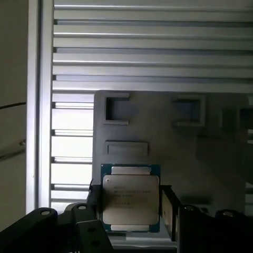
[INFO] lens-to-point column 187, row 164 distance: 298 millimetres
[INFO] depth at the cpu at column 130, row 200: 155 millimetres
[INFO] the grey tray at column 156, row 132 observed depth: 295 millimetres
[INFO] camera distance point column 242, row 90 minus point column 114, row 198: 151 millimetres
